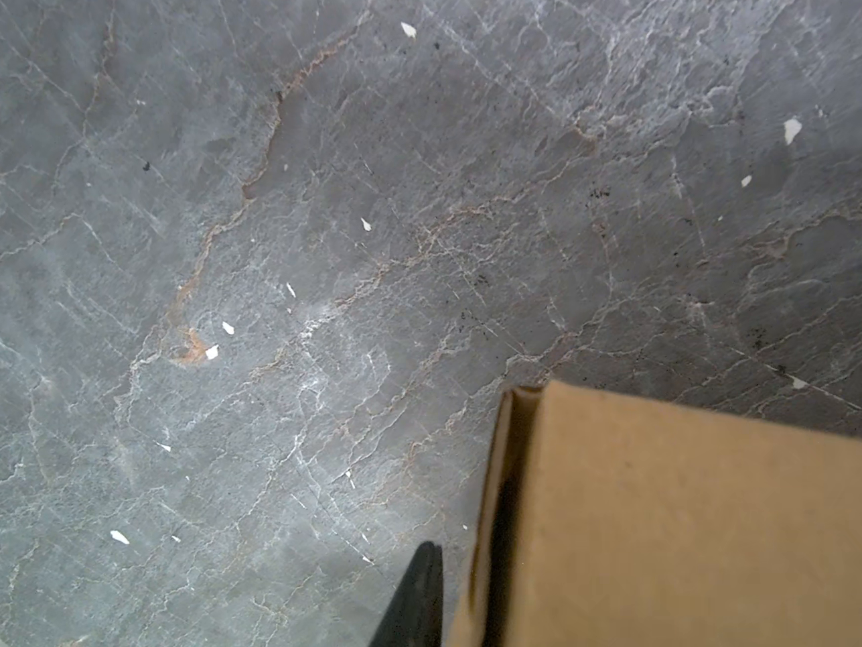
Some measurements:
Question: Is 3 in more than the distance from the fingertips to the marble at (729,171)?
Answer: no

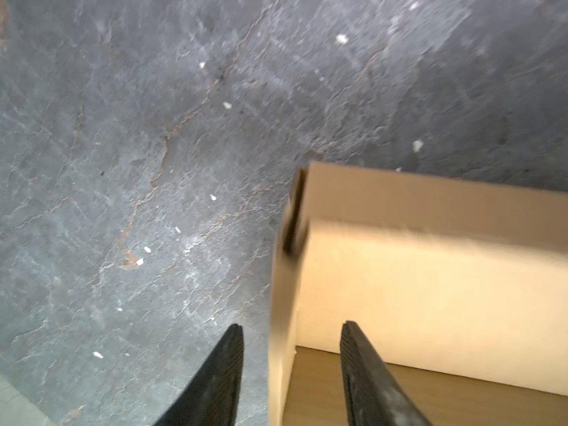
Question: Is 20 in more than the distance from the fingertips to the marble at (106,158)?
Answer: yes

